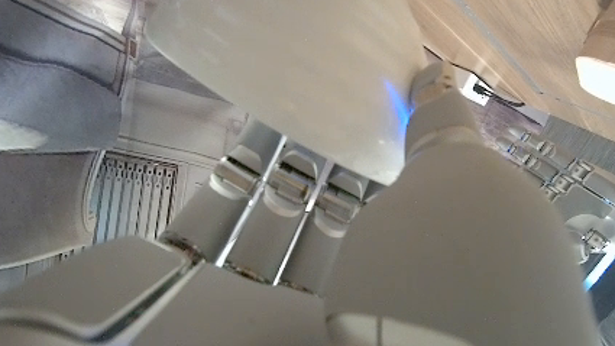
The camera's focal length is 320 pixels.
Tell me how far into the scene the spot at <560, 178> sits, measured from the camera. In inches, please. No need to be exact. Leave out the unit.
16
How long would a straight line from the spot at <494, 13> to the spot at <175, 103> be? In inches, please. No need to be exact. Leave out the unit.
18
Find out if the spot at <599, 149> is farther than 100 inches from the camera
Nope
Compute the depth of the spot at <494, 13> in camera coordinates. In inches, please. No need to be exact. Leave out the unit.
16
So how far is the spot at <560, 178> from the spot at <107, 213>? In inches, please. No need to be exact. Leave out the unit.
26
